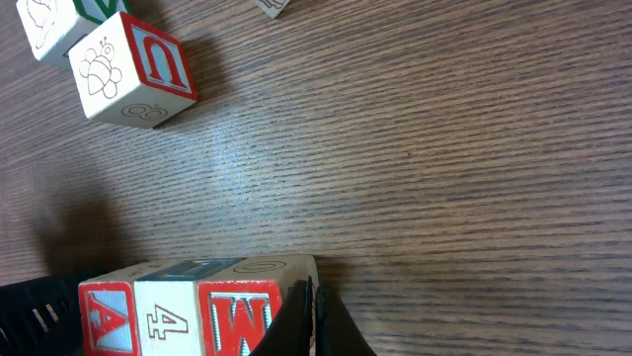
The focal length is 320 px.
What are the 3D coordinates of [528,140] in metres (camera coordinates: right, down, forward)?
(0.065, -0.011, 0.095)

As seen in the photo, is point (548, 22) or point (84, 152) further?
point (84, 152)

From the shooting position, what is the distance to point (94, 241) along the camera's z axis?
0.163 metres

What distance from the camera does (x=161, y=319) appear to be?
0.108 m

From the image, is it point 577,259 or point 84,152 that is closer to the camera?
point 577,259

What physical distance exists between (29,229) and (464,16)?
24.1 cm

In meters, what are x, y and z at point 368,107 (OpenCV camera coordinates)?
(0.019, -0.024, 0.112)

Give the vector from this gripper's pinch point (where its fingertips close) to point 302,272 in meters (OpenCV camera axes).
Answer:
(-0.003, -0.003, 0.013)

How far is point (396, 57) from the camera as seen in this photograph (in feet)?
0.355

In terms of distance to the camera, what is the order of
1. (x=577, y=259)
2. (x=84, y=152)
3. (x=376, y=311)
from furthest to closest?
(x=84, y=152) → (x=376, y=311) → (x=577, y=259)

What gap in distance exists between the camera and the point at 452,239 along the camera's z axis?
10.3cm

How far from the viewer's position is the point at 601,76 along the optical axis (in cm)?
8.9

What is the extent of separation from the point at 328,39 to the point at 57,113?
0.154 m

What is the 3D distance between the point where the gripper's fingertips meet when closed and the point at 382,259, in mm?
30

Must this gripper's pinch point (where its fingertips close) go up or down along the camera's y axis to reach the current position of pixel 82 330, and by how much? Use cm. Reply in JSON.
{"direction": "down", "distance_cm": 2.8}

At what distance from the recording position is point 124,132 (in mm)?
153

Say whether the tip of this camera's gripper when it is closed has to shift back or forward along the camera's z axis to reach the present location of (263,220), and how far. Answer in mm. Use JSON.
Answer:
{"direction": "forward", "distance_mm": 33}

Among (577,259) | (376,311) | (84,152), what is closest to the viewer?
(577,259)

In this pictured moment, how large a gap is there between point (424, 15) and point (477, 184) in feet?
0.189

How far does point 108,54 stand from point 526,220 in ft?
0.494

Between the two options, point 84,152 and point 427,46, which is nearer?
point 427,46

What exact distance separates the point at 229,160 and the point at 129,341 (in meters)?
0.075

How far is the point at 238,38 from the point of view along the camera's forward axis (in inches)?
5.11

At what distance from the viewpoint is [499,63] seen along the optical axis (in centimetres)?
9.7

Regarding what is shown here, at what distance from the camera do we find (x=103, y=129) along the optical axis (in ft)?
0.520

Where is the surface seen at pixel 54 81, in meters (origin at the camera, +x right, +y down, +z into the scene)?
(-0.139, -0.051, 0.171)

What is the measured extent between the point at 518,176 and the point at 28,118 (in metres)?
0.242
